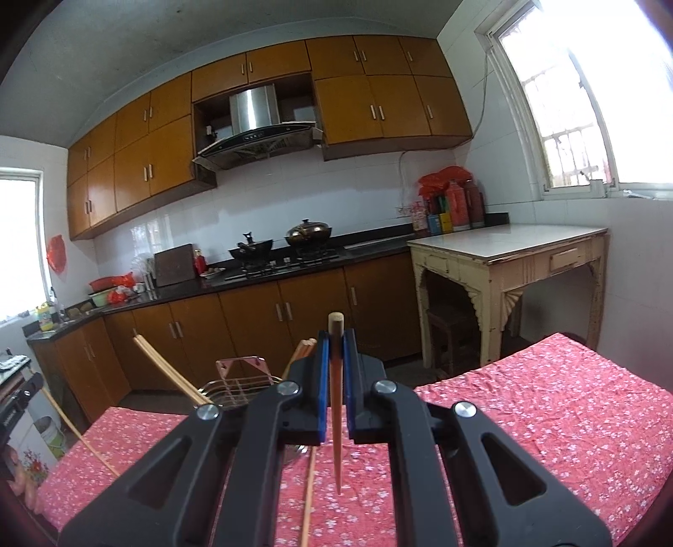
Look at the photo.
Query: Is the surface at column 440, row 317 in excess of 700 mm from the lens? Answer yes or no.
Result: yes
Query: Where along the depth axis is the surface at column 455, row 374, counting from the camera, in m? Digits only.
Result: 1.120
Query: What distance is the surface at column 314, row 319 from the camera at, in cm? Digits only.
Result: 148.0
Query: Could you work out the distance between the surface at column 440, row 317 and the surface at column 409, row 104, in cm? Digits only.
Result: 143.9
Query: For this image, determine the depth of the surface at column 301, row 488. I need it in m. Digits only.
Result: 0.269
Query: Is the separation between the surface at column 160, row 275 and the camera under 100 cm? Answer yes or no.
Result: no
